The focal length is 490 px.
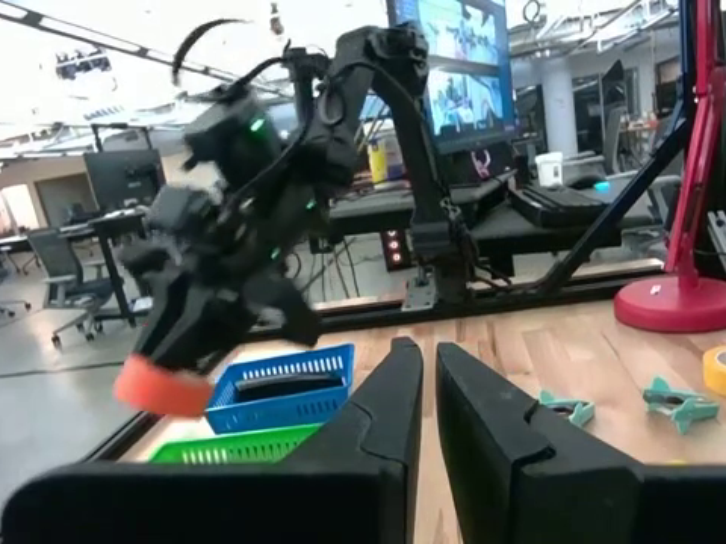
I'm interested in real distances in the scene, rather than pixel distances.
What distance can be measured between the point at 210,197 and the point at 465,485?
0.32 m

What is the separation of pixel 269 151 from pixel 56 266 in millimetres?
3993

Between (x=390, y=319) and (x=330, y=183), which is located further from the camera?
(x=390, y=319)

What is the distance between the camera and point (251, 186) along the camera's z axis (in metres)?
0.38

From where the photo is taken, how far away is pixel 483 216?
105.4 cm

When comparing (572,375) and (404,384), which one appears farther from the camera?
(572,375)

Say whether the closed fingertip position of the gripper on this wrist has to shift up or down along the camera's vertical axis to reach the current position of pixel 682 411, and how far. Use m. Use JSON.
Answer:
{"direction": "down", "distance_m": 0.096}

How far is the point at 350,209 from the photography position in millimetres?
1192

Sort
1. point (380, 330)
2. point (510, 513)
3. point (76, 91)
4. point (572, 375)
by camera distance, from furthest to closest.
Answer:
point (76, 91) → point (380, 330) → point (572, 375) → point (510, 513)

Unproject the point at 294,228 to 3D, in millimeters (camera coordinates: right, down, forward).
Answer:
(-57, -36, 411)

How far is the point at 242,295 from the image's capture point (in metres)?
0.37

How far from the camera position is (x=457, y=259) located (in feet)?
2.42

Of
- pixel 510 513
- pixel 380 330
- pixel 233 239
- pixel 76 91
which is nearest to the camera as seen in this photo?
pixel 510 513

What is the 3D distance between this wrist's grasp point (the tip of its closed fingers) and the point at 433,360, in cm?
51.1

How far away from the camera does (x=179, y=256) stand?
36.7 cm

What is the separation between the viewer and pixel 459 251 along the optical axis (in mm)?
734

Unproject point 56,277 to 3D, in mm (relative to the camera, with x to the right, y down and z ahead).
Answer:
(-2298, 41, 3745)

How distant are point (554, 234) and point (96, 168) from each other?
11.449 ft

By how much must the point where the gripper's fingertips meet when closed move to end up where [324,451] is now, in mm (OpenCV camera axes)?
(-19, 2, -48)

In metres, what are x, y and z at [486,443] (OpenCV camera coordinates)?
(0.017, 0.024, 0.068)

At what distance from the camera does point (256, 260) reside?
1.243ft

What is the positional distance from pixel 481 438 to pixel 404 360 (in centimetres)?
2.7

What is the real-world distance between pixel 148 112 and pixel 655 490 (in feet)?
17.63

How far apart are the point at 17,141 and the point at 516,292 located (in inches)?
215.00

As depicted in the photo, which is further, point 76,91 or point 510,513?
point 76,91

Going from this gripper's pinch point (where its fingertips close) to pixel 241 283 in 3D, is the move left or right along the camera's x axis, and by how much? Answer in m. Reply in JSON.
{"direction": "left", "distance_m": 0.105}

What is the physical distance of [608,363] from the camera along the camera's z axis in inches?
20.37
